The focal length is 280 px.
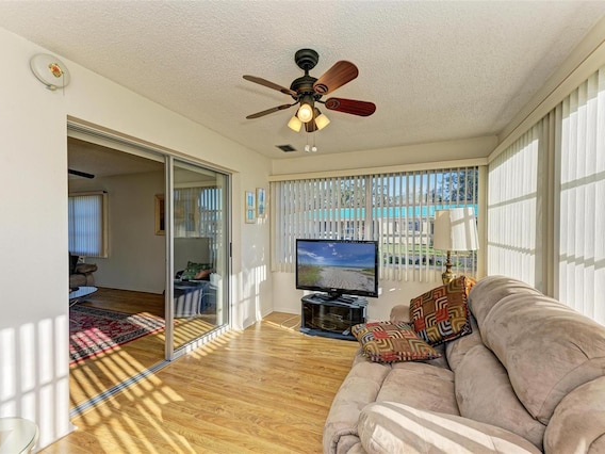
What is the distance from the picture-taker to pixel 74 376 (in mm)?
2560

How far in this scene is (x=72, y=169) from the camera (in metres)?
5.07

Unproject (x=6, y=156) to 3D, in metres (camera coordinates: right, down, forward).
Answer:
(-1.69, -0.41, 1.65)

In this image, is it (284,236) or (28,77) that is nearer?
(28,77)

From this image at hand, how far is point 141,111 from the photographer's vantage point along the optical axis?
2.42 m

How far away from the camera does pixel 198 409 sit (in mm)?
2124

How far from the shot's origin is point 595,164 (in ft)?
5.00

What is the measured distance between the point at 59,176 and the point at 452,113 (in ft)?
10.8

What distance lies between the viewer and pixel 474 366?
1456mm

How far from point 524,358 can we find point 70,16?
107 inches

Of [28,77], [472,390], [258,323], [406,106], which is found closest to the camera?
[472,390]

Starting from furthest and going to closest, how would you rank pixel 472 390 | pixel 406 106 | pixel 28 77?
pixel 406 106, pixel 28 77, pixel 472 390

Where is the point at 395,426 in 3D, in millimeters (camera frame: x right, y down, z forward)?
(315, 673, 951)

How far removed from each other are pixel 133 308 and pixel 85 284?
1.41 metres

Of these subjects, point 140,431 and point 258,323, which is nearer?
point 140,431

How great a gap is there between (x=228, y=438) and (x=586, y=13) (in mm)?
3149

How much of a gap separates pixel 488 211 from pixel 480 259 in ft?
1.95

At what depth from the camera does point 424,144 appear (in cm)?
372

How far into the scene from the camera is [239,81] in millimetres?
2162

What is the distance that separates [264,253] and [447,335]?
2947 millimetres

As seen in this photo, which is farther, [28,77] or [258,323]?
[258,323]

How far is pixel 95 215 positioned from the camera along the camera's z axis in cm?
598

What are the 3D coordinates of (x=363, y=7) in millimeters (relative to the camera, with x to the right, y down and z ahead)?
(310, -1101, 1424)
